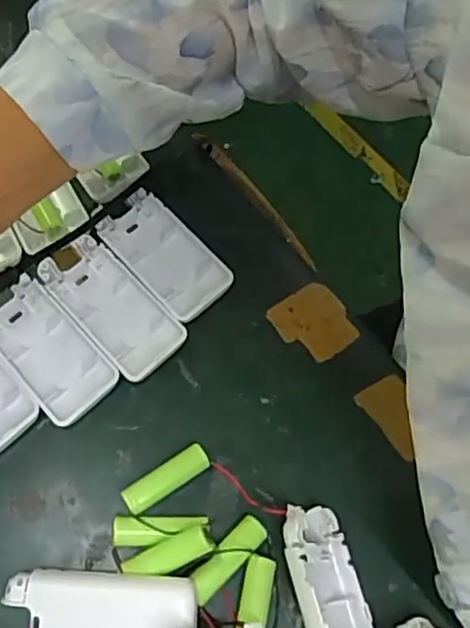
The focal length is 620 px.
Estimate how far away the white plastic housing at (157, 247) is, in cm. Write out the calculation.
Edge pixels: (127, 200), (223, 295)
Physical span: about 8.5 cm
Span in the image = sqrt((223 - 127)^2 + (295 - 200)^2) = 135 px
Depth = focal length * physical span / span in the image = 620 * 8.5 / 135 = 39.0 cm
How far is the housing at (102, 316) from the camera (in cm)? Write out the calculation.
Edge pixels: (63, 248), (164, 362)
Physical span: about 9.2 cm
Span in the image = sqrt((164 - 63)^2 + (362 - 248)^2) = 152 px
Depth = focal length * physical span / span in the image = 620 * 9.2 / 152 = 37.5 cm
